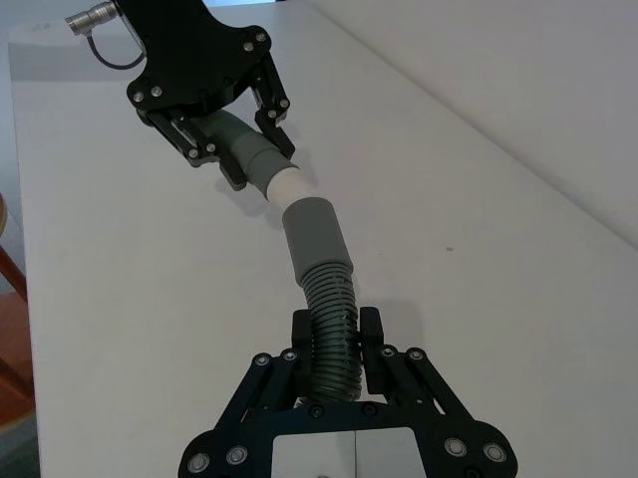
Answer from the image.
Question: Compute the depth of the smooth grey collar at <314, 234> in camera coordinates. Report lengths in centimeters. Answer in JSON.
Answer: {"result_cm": 17.7}

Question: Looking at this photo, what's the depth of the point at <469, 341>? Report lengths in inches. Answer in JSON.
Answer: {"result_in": 11.3}

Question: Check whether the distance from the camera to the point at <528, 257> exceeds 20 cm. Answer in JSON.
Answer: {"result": true}

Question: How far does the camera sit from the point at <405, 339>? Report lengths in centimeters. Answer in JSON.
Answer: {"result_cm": 28.0}

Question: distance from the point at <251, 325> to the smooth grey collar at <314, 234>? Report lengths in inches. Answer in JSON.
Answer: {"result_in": 5.1}

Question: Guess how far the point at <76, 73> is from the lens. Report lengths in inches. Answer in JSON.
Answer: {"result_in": 19.1}

